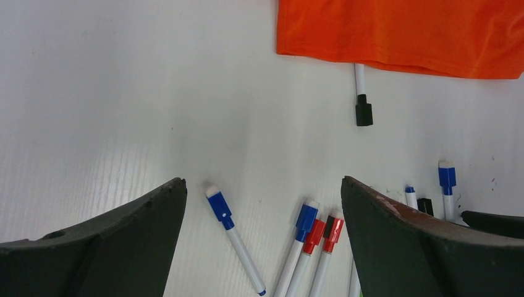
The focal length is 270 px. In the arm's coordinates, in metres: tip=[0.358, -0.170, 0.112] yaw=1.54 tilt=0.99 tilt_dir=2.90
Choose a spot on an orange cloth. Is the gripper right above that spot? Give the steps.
Orange cloth: pixel (437, 37)
Spot straight below the gripper: (230, 177)
Error right in the picture ~ 0.239 m
Error up in the picture ~ 0.160 m
Picture right, in the arm's axes = (cos(yaw), sin(yaw)) = (cos(1.54), sin(1.54)) = (0.031, 1.000)
Picture up, in the arm's axes = (-sin(yaw), cos(yaw)) = (-1.000, 0.031)
Move = error right * picture right + error up * picture up = 0.239 * (0.031, 1.000) + 0.160 * (-1.000, 0.031) = (-0.153, 0.244) m
Goal = tip + move = (0.358, -0.170) + (-0.153, 0.244) = (0.205, 0.074) m
Length of the move = sqrt((-0.153)**2 + 0.244**2) = 0.288 m
Lined up (within 0.02 m)? 0.288 >= 0.02, so no
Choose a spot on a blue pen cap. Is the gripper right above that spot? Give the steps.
Blue pen cap: pixel (310, 206)
Spot straight below the gripper: (230, 177)
Error right in the picture ~ 0.077 m
Error up in the picture ~ -0.029 m
Picture right, in the arm's axes = (cos(yaw), sin(yaw)) = (cos(1.54), sin(1.54)) = (0.031, 1.000)
Picture up, in the arm's axes = (-sin(yaw), cos(yaw)) = (-1.000, 0.031)
Move = error right * picture right + error up * picture up = 0.077 * (0.031, 1.000) + (-0.029) * (-1.000, 0.031) = (0.031, 0.076) m
Goal = tip + move = (0.358, -0.170) + (0.031, 0.076) = (0.389, -0.094) m
Length of the move = sqrt(0.031**2 + 0.076**2) = 0.082 m
Lined up (within 0.02 m)? 0.082 >= 0.02, so no
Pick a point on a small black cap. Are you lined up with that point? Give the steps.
Small black cap: pixel (363, 107)
Spot straight below the gripper: (230, 177)
Error right in the picture ~ 0.138 m
Error up in the picture ~ 0.071 m
Picture right, in the arm's axes = (cos(yaw), sin(yaw)) = (cos(1.54), sin(1.54)) = (0.031, 1.000)
Picture up, in the arm's axes = (-sin(yaw), cos(yaw)) = (-1.000, 0.031)
Move = error right * picture right + error up * picture up = 0.138 * (0.031, 1.000) + 0.071 * (-1.000, 0.031) = (-0.067, 0.140) m
Goal = tip + move = (0.358, -0.170) + (-0.067, 0.140) = (0.291, -0.030) m
Length of the move = sqrt((-0.067)**2 + 0.140**2) = 0.155 m
Lined up (within 0.02 m)? 0.155 >= 0.02, so no
